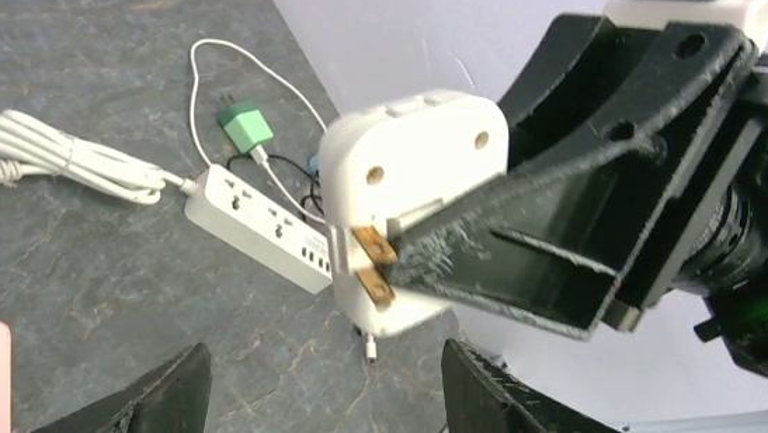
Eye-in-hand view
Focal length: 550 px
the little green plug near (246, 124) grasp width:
4.4 cm
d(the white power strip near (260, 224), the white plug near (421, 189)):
35.4 cm
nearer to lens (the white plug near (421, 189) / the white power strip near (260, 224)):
the white plug
